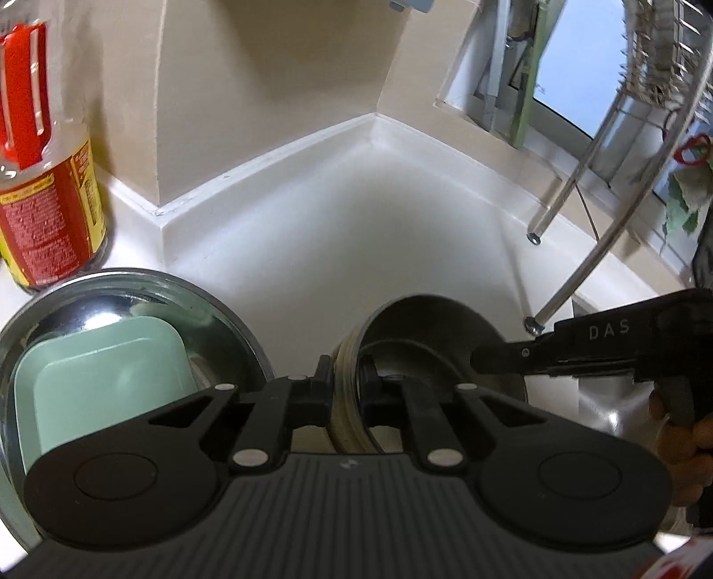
The spot at (190,299) is at a depth of 204 millimetres.
Between the spot at (578,271) and the spot at (399,97), the one that lies farther from the camera is the spot at (399,97).
The z-distance from the camera to the spot at (532,117) is 563 millimetres.
The spot at (303,317) lies at roughly 284 millimetres from the camera.
